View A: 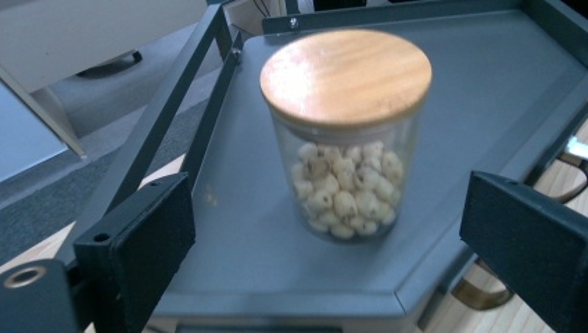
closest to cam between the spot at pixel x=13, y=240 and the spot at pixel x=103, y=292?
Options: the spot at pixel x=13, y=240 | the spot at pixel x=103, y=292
the spot at pixel x=103, y=292
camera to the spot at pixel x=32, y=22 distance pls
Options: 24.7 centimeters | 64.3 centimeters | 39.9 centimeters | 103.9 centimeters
103.9 centimeters
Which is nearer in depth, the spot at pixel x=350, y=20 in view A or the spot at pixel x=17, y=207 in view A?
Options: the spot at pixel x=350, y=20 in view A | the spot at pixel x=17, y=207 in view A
the spot at pixel x=350, y=20 in view A
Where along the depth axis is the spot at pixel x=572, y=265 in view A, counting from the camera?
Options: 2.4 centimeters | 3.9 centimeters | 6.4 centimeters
6.4 centimeters
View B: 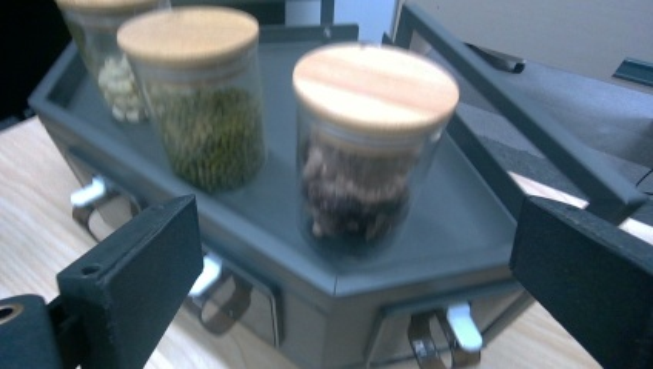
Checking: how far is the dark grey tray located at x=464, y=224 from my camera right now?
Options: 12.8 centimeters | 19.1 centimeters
19.1 centimeters
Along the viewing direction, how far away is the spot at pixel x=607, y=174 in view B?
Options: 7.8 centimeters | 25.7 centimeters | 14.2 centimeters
14.2 centimeters
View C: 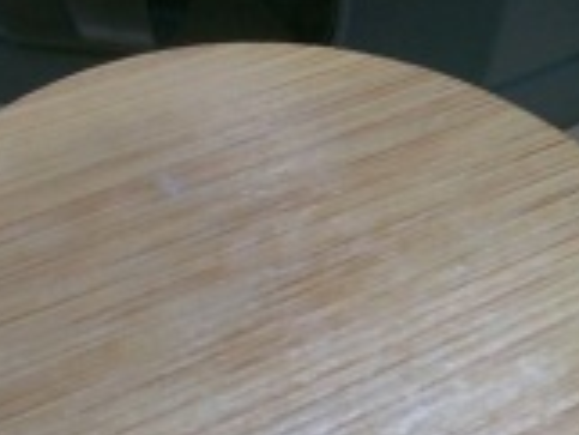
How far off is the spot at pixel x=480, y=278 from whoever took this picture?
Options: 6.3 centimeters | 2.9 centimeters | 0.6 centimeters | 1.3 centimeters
6.3 centimeters
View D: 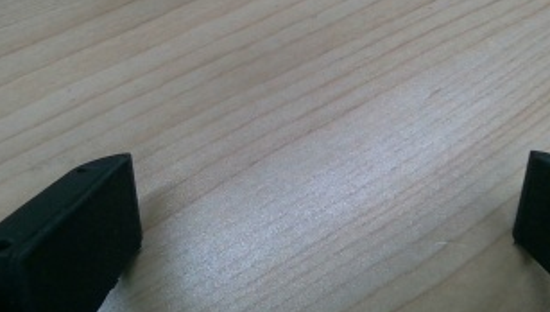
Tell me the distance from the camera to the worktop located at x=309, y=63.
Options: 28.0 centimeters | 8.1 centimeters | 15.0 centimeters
15.0 centimeters
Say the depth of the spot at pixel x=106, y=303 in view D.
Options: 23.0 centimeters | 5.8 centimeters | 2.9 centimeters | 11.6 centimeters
11.6 centimeters
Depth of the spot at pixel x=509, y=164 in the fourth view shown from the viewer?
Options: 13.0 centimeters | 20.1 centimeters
13.0 centimeters
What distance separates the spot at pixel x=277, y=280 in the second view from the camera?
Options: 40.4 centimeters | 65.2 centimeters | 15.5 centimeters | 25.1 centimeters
15.5 centimeters
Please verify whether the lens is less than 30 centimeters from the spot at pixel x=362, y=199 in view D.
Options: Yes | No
Yes
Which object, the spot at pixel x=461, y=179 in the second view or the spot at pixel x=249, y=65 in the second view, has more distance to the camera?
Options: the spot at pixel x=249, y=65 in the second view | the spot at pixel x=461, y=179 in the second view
the spot at pixel x=461, y=179 in the second view
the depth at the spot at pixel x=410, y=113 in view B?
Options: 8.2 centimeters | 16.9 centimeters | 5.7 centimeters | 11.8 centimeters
11.8 centimeters
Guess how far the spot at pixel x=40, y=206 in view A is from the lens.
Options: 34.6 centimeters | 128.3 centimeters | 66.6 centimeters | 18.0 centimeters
128.3 centimeters
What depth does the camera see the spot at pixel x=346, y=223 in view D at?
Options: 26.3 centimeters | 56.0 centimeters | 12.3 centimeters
12.3 centimeters
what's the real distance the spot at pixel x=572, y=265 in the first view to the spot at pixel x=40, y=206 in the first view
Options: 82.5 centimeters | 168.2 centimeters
168.2 centimeters
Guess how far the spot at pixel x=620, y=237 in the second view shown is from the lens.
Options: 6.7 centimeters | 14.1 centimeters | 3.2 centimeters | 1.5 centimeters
6.7 centimeters
